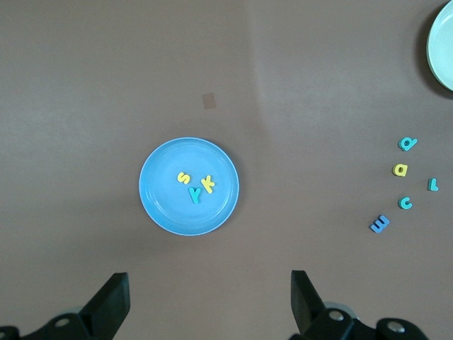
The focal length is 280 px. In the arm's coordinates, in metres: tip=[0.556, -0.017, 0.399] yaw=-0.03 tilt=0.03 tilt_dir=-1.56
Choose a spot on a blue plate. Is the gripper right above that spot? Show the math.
Blue plate: at (187, 212)
Going straight down, the gripper lands at: (223, 180)
Gap right in the image ~ -0.075 m
Gap up in the image ~ -0.064 m
Image right, in the arm's axes = (cos(yaw), sin(yaw)) = (cos(-0.03), sin(-0.03)) = (1.000, -0.030)
Image up, in the arm's axes = (-sin(yaw), cos(yaw)) = (0.030, 1.000)
Move = gap right * image right + gap up * image up = -0.075 * (1.000, -0.030) + (-0.064) * (0.030, 1.000) = (-0.077, -0.062) m
New position = tip + move = (0.556, -0.017) + (-0.077, -0.062) = (0.479, -0.079) m
Length of the move = sqrt((-0.077)**2 + (-0.062)**2) = 0.099 m
Lined up (within 0.02 m)? 0.099 >= 0.02, so no
